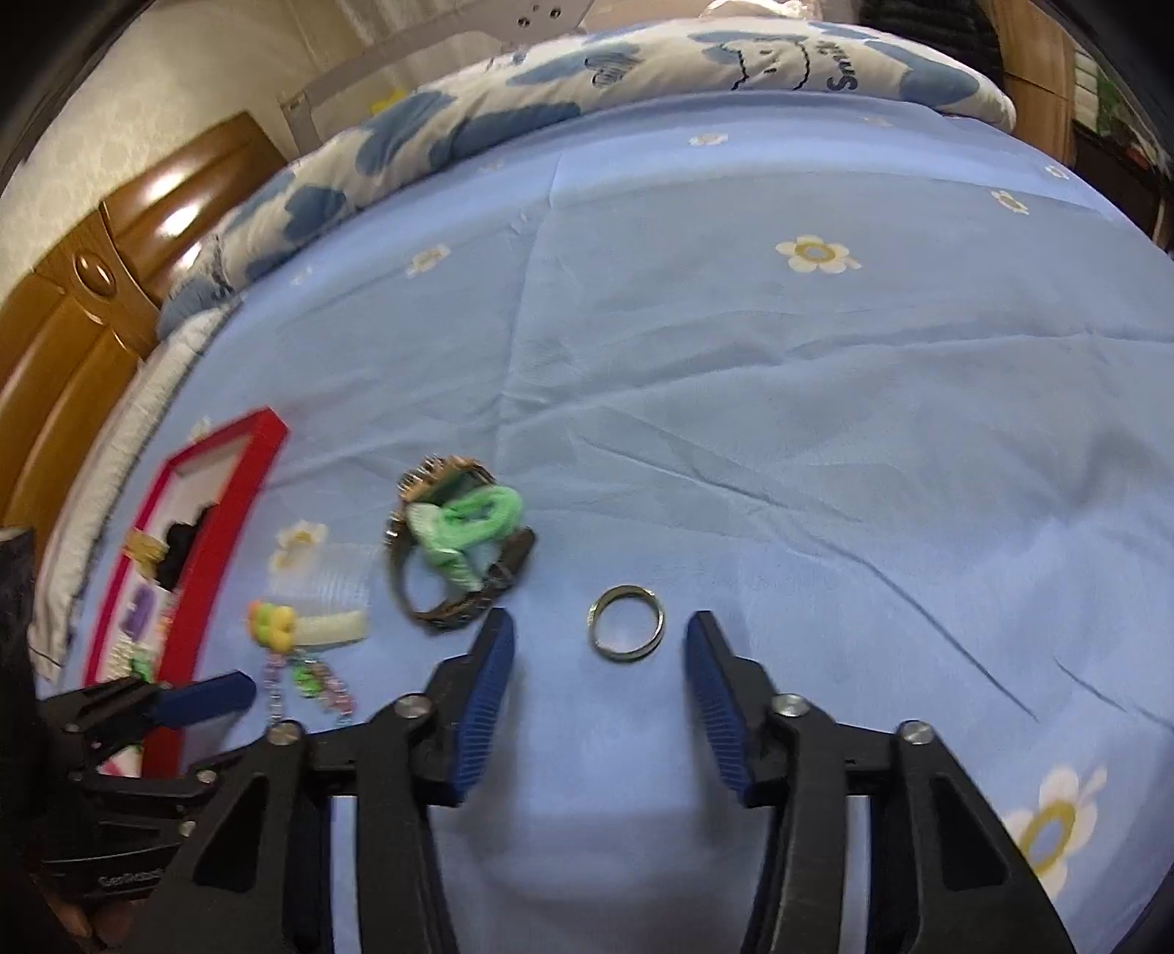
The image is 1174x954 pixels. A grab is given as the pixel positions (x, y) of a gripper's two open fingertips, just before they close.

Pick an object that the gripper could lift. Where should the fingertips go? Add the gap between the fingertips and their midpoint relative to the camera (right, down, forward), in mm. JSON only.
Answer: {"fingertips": [[418, 567], [522, 489]], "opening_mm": 50, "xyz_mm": [-48, 10, 166]}

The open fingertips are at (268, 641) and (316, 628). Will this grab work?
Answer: No

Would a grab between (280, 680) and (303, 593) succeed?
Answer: Yes

